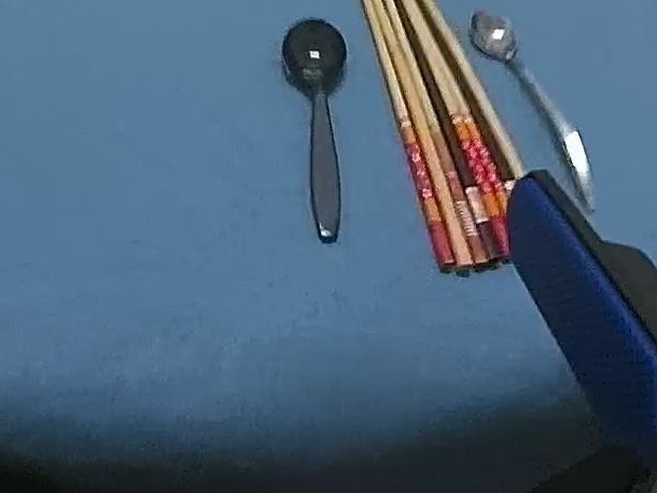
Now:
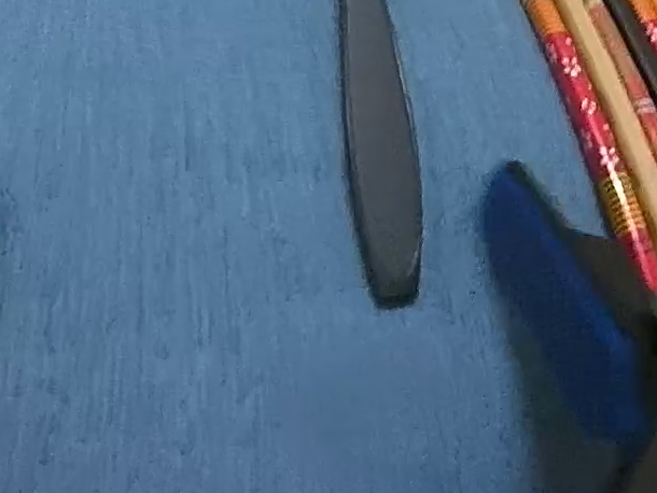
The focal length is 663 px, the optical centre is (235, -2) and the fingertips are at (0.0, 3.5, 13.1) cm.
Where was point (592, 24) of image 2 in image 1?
[431, 140]
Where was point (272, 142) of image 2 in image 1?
[268, 184]
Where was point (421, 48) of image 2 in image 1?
[348, 151]
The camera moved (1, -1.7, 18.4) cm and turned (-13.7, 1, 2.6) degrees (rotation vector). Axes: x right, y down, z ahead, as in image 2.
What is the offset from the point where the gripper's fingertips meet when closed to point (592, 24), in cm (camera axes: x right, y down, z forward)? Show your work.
In image 1: (431, 140)
Lens distortion: too large to triangulate
Estimated depth ≈ 13.9 cm
Right of the camera ≈ 8.4 cm
Down from the camera ≈ 0.6 cm
Offset = (right, down, depth) − fingertips = (8.4, 0.6, 13.9) − (0.0, 3.5, 13.1) = (8.4, -2.9, 0.8) cm
Between the fingers? no
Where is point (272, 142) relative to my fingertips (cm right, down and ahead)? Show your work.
In image 1: (268, 184)
Lens distortion: small
Corrected for the turn = (268, 184) rotated by (13.7, -1, -2.6) degrees = (260, 19)
Parallax in y = 19 − 142 = -123 px
Pixels from centre = 19 − (-2) = 21 px
Depth = (focal length × move down − pixels from centre × move ahead) ÷ parallax = (663 × (-1.7) − 21 × 18.4) ÷ (-123) = (-1127.1 − 386.4) ÷ (-123) = -1513.5 ÷ (-123) = 12.3 cm
Right of the camera = (x − centre x) × depth ÷ focal length = (272 − 235) × 12.3 ÷ 663 = 0.7 cm
Down from the camera = (y − centre y) × depth ÷ focal length = (142 − (-2)) × 12.3 ÷ 663 = 2.7 cm
Offset = (right, down, depth) − fingertips = (0.7, 2.7, 12.3) − (0.0, 3.5, 13.1) = (0.7, -0.8, -0.8) cm
Between the fingers? yes
